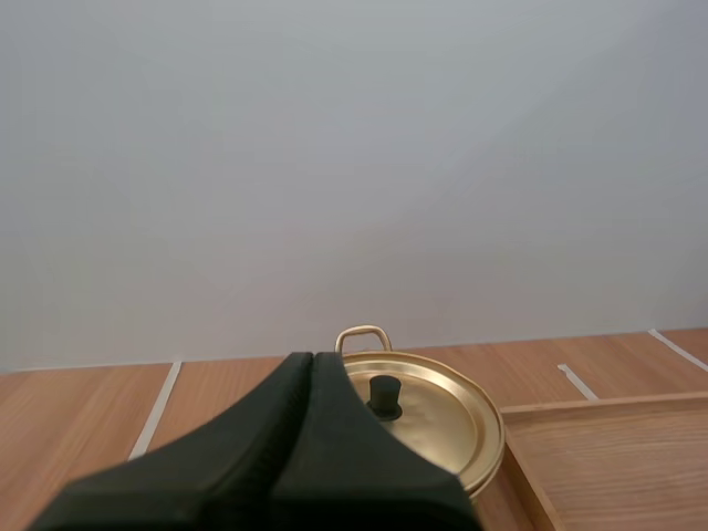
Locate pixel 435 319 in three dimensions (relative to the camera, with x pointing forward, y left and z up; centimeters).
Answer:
(52.5, -8.9, -6.7)

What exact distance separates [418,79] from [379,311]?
257 mm

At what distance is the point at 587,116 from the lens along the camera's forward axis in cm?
45.4

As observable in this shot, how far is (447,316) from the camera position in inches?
20.70

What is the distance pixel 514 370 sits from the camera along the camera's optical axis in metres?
0.49

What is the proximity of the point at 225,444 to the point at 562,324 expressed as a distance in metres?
0.56

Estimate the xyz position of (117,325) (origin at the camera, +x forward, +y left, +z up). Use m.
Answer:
(0.482, 0.275, -0.069)

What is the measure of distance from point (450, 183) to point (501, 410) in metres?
0.24

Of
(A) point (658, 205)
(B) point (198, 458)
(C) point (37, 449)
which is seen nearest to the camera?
(B) point (198, 458)

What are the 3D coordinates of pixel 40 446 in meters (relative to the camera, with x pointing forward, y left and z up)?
(0.381, 0.288, -0.163)

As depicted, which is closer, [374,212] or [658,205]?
[374,212]

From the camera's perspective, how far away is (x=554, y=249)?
0.51 metres

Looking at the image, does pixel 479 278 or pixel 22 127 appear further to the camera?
pixel 479 278

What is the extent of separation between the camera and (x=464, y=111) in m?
0.44

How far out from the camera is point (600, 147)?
46.8 cm

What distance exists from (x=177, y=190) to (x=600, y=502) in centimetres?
46.0

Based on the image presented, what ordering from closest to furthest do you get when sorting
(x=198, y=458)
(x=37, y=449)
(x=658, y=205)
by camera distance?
(x=198, y=458)
(x=37, y=449)
(x=658, y=205)

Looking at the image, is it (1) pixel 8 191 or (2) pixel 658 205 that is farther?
(2) pixel 658 205

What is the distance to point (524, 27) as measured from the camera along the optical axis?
1.359 ft

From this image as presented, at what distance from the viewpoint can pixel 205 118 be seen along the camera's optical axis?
41.3 cm

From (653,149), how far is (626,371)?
252 mm

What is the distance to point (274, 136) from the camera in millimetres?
427

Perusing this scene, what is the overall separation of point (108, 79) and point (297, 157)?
18.4 centimetres
